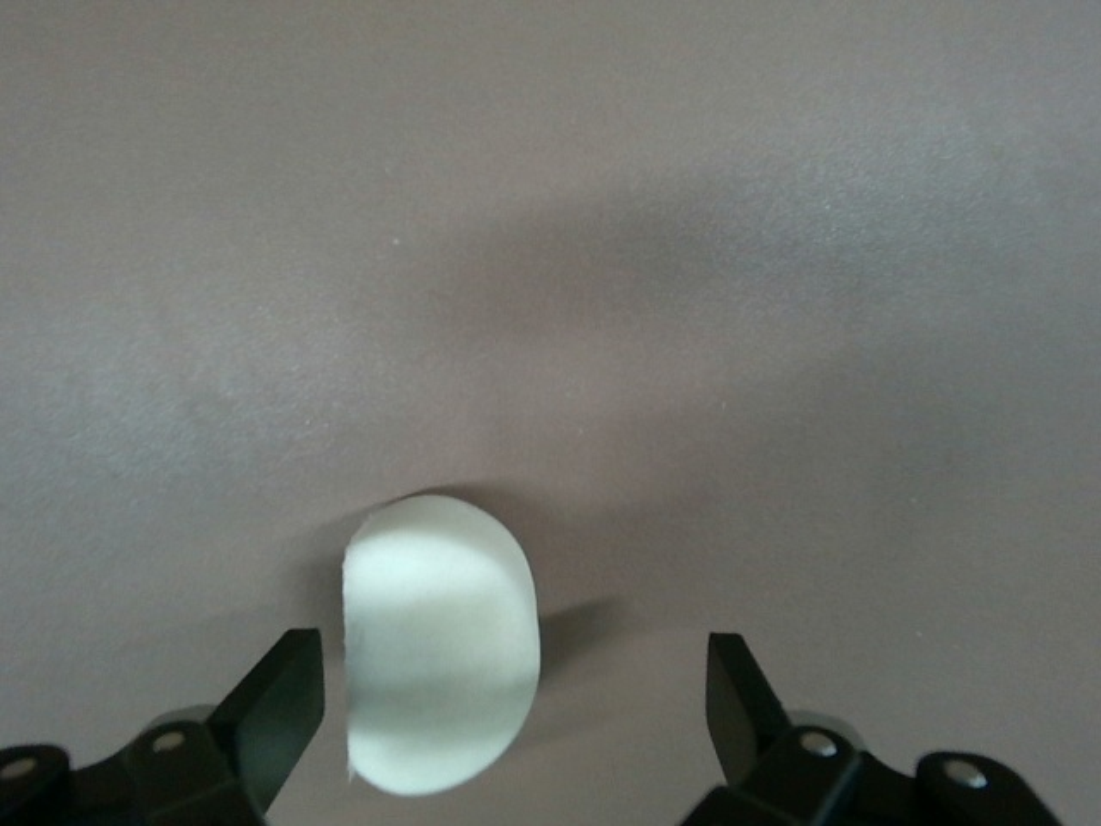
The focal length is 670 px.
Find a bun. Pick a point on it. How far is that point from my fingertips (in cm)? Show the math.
Where the fingertips would meet: pixel (514, 672), depth ≈ 16.4 cm
Bun: pixel (441, 647), depth ≈ 14.5 cm
Ahead = object depth − fingertip depth = 14.5 − 16.4 = -1.9 cm
Right of the fingertips ≈ -1.5 cm
Down from the fingertips ≈ -1.3 cm
Total distance = √(ahead² + right² + down²) = √((-1.9)² + (-1.5)² + (-1.3)²) = 2.7 cm
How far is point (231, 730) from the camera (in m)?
0.11
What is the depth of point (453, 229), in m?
0.17
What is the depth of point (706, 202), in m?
0.17
